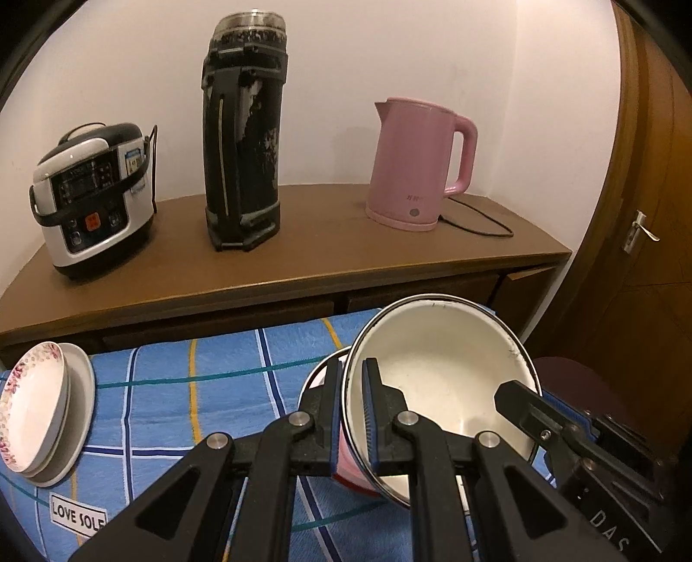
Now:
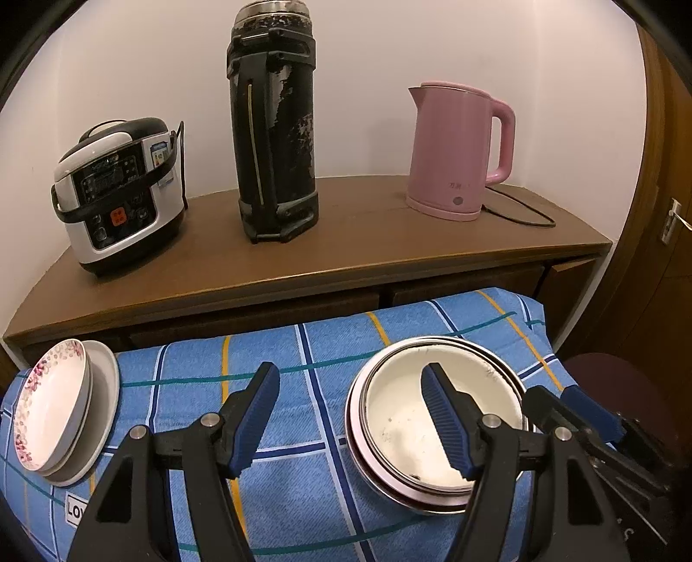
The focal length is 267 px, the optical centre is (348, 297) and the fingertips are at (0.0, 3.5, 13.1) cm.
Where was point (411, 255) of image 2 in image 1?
[367, 265]
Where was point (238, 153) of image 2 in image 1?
[207, 165]
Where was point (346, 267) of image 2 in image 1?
[304, 276]
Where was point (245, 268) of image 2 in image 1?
[210, 275]
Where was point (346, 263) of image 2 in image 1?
[305, 273]
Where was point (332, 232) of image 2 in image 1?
[293, 241]
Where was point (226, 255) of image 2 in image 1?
[193, 262]
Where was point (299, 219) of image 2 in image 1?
[261, 229]
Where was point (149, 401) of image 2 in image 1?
[123, 401]
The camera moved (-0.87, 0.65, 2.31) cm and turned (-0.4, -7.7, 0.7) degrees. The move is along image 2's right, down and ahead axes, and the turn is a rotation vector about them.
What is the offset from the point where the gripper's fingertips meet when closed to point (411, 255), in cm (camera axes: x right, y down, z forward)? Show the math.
Same point in image 1: (367, 265)
Lens distortion: too large to triangulate
Depth by eye ~ 31.0 cm
Right of the camera ~ 7.5 cm
Down from the camera ~ -5.1 cm
From the fingertips = (right, down, depth) - fingertips = (7.5, -5.1, 31.0) - (0.0, 3.5, 13.1) = (7.5, -8.6, 17.9) cm
Would the fingertips close on that exact spot? no
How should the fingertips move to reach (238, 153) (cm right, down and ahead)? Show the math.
Same point in image 1: (207, 165)
Lens distortion: noticeable, but triangulation still works here
Corrected for the turn = (207, 165) rotated by (0.4, 7.7, -0.7) degrees = (248, 172)
Parallax in y = 172 - 153 = 19 px
Pixels from centre = 172 - 297 = -125 px
Depth = (focal length * move down - pixels from centre * move ahead) / parallax = (267 * 0.65 - (-125) * 2.31) / 19 = (173.55 - (-288.75)) / 19 = 462.3 / 19 = 24.3 cm
Right of the camera ~ -12.1 cm
Down from the camera ~ -15.8 cm
From the fingertips = (right, down, depth) - fingertips = (-12.1, -15.8, 24.3) - (0.0, 3.5, 13.1) = (-12.1, -19.3, 11.2) cm
Would the fingertips close on that exact spot? no
